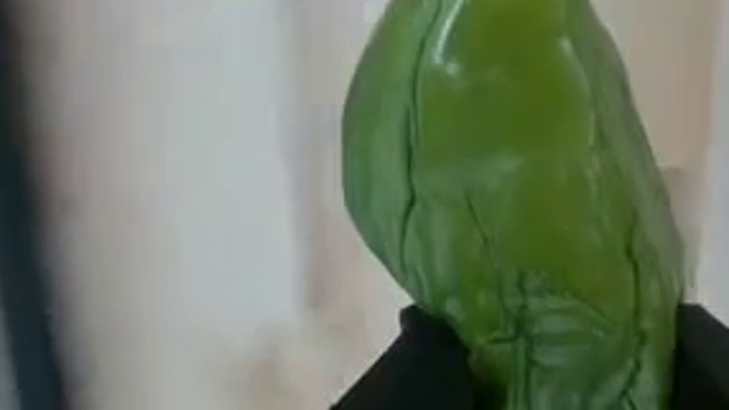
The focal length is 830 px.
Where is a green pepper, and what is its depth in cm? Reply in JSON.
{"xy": [503, 184], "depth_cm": 8.6}
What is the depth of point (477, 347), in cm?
9.5
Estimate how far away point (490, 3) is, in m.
0.080
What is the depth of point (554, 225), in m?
0.088
